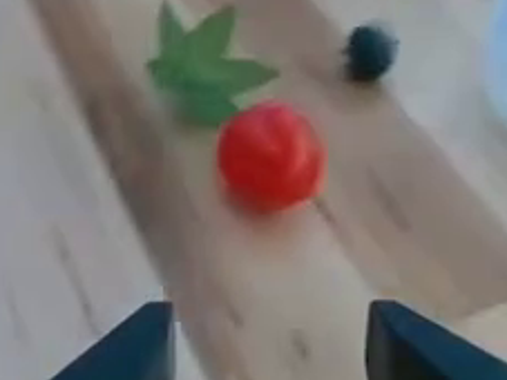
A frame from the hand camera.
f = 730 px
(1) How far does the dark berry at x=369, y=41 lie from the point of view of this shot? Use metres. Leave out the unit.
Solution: 0.205
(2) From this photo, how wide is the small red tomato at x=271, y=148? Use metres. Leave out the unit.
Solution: 0.024
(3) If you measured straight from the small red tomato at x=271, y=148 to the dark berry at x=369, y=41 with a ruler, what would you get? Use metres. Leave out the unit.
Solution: 0.060
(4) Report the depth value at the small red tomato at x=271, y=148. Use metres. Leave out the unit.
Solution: 0.167
